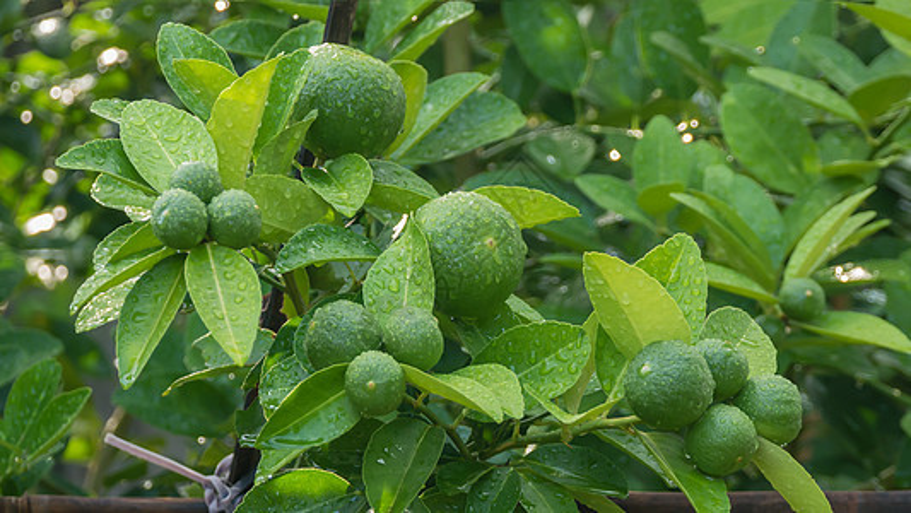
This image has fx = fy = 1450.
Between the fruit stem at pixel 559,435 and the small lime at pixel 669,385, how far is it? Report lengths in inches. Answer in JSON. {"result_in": 2.6}
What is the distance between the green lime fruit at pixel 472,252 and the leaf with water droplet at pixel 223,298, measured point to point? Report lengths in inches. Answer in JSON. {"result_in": 3.8}
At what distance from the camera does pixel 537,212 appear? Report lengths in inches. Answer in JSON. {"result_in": 23.2}
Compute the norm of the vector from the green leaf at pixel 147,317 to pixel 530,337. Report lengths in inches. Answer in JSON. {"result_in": 5.6}
